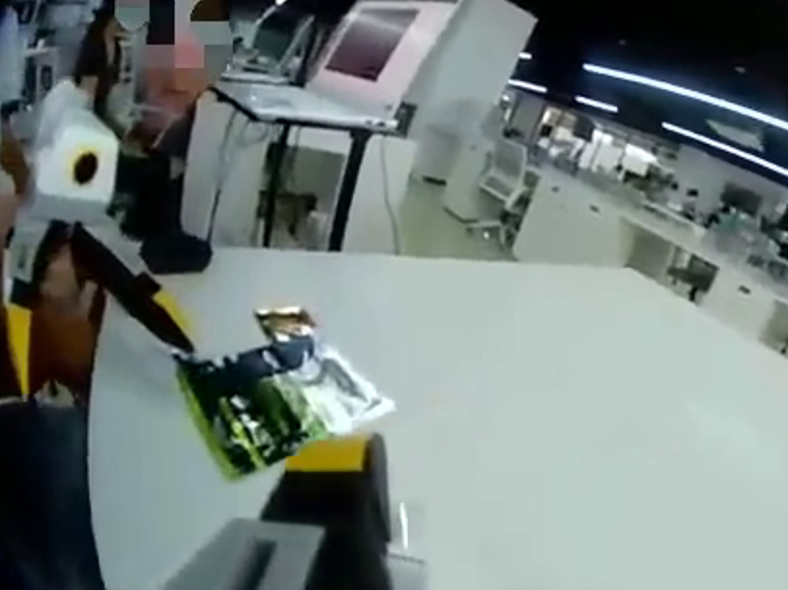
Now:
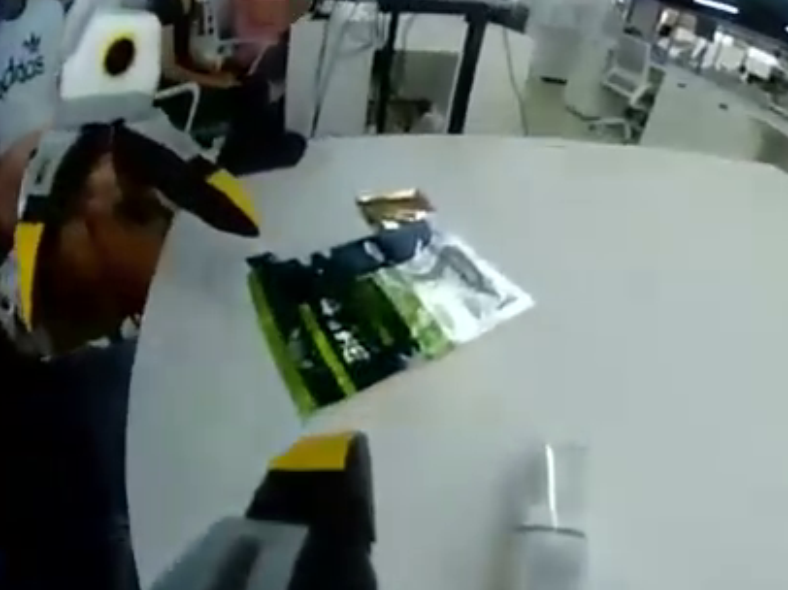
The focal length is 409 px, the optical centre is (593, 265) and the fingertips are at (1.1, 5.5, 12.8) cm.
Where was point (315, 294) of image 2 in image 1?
[229, 390]
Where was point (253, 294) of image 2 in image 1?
[181, 385]
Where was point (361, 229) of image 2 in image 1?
[260, 340]
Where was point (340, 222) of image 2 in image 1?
[242, 332]
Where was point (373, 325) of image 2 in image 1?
[274, 418]
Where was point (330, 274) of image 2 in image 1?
[239, 376]
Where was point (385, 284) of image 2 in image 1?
[280, 387]
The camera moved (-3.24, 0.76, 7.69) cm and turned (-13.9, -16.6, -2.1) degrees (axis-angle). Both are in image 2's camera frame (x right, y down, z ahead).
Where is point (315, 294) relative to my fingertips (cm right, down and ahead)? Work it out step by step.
In image 1: (229, 390)
Lens distortion: too large to triangulate
Depth ≈ 20.6 cm
Right of the camera ≈ -16.9 cm
Down from the camera ≈ 1.8 cm
From the fingertips = (right, down, depth) - fingertips = (-16.9, 1.8, 20.6) - (1.1, 5.5, 12.8) = (-18.0, -3.7, 7.8) cm
Between the fingers? no
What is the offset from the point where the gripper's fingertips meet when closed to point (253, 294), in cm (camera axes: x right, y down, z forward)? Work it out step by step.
In image 1: (181, 385)
Lens distortion: too large to triangulate
Depth ≈ 18.5 cm
Right of the camera ≈ -20.8 cm
Down from the camera ≈ 1.8 cm
From the fingertips = (right, down, depth) - fingertips = (-20.8, 1.8, 18.5) - (1.1, 5.5, 12.8) = (-21.9, -3.7, 5.7) cm
Between the fingers? no
